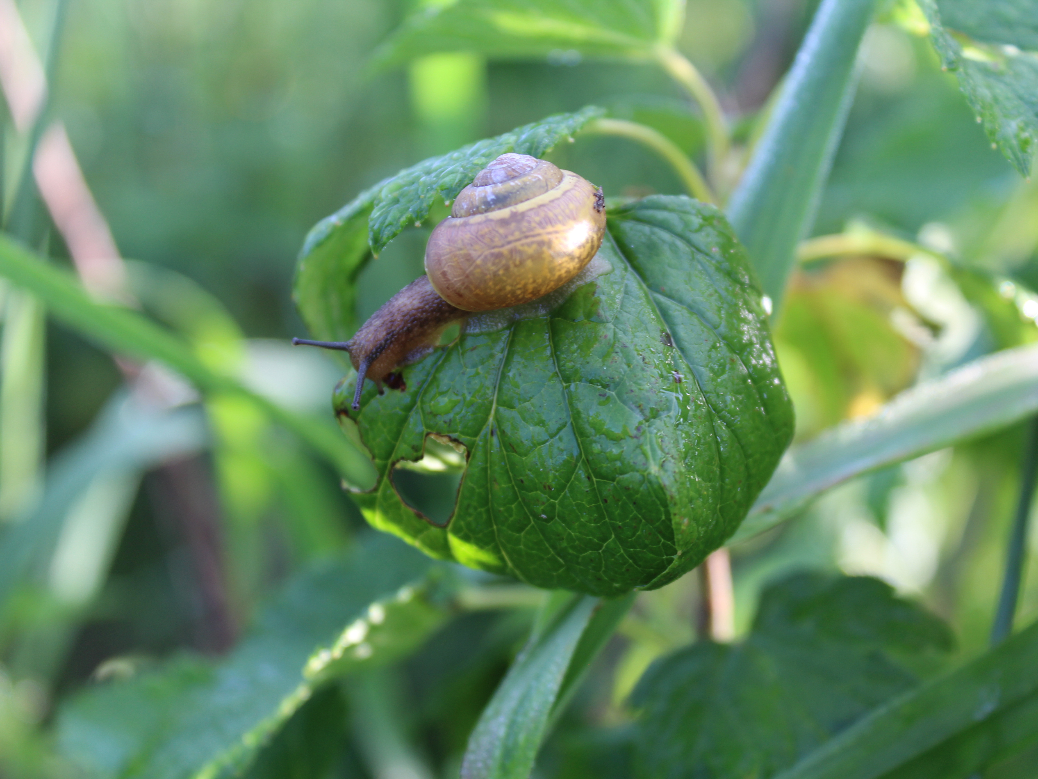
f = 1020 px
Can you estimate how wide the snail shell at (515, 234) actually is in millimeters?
17 mm

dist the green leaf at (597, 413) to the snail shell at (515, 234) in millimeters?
22 mm

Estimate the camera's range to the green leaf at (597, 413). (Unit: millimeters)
79 mm

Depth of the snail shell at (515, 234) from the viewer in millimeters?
92 mm

